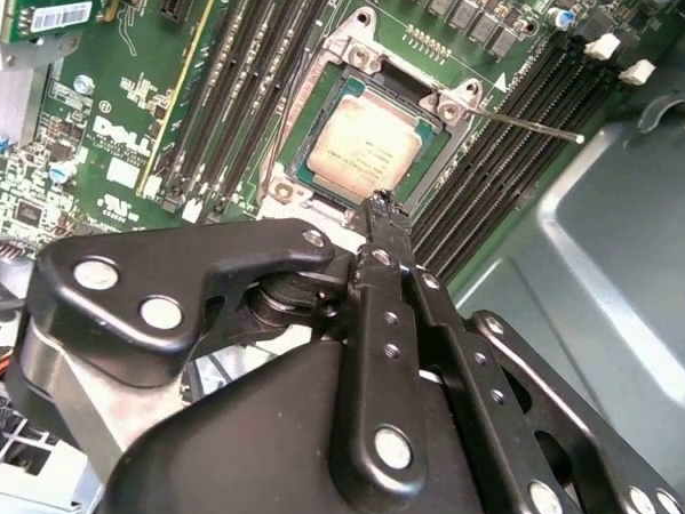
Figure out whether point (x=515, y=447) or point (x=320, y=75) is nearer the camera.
point (x=515, y=447)

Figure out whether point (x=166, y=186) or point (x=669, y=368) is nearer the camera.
point (x=669, y=368)

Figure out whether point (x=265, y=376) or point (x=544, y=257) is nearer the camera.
point (x=265, y=376)

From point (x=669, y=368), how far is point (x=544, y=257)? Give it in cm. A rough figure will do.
8

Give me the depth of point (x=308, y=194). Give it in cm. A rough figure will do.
22

